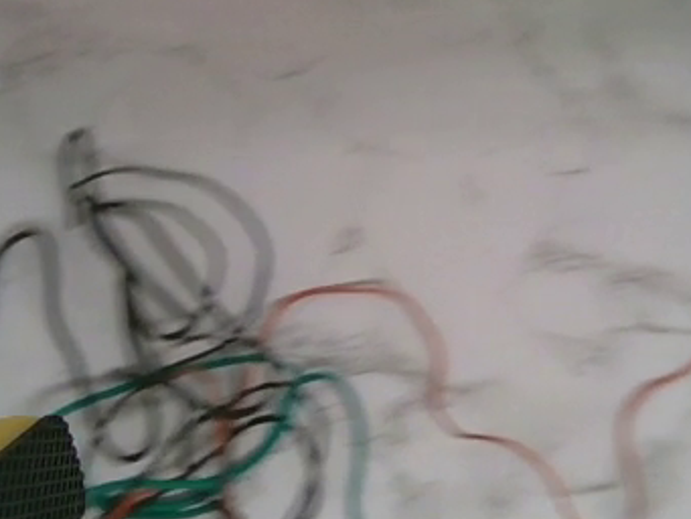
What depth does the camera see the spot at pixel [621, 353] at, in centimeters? Approximately 33.5 centimeters.
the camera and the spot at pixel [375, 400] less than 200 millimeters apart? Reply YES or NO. NO.
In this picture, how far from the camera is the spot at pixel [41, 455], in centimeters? Estimated at 9.0 centimeters.
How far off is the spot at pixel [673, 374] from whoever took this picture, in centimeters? I'd say 33.8 centimeters.
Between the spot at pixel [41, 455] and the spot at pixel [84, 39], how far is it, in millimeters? About 247 millimeters, straight-line.
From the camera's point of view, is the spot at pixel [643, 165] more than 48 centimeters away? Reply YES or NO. NO.
